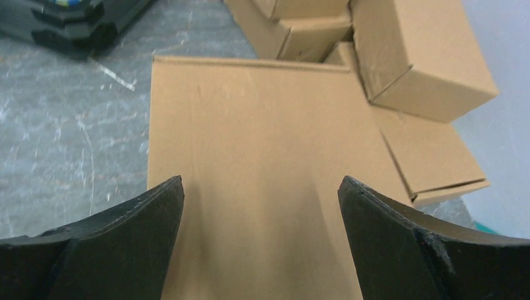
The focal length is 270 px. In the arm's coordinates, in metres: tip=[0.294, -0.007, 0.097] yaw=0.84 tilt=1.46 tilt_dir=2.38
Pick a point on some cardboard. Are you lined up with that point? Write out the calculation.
Cardboard: at (425, 74)
Where the gripper would land, going straight down: (252, 197)
Gap right in the image ≈ 0.128 m
Gap up in the image ≈ 0.097 m
Image right, in the arm's axes = (cos(yaw), sin(yaw)) = (cos(0.84), sin(0.84)) = (0.667, 0.745)
Image up, in the arm's axes = (-sin(yaw), cos(yaw)) = (-0.745, 0.667)
Move = gap right × image right + gap up × image up = 0.128 × (0.667, 0.745) + 0.097 × (-0.745, 0.667) = (0.013, 0.160) m
Goal = tip + move = (0.294, -0.007) + (0.013, 0.160) = (0.307, 0.153) m
Distance to move = √(0.013² + 0.160²) = 0.161 m
Lined up (within 0.02 m)? 0.161 ≥ 0.02, so no
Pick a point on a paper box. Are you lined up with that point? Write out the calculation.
Paper box: at (442, 174)
Where the gripper would land, going straight down: (252, 197)
Gap right in the image ≈ 0.171 m
Gap up in the image ≈ 0.042 m
Image right, in the arm's axes = (cos(yaw), sin(yaw)) = (cos(0.84), sin(0.84)) = (0.667, 0.745)
Image up, in the arm's axes = (-sin(yaw), cos(yaw)) = (-0.745, 0.667)
Move = gap right × image right + gap up × image up = 0.171 × (0.667, 0.745) + 0.042 × (-0.745, 0.667) = (0.083, 0.155) m
Goal = tip + move = (0.294, -0.007) + (0.083, 0.155) = (0.377, 0.148) m
Distance to move = √(0.083² + 0.155²) = 0.176 m
Lined up (within 0.02 m)? 0.176 ≥ 0.02, so no
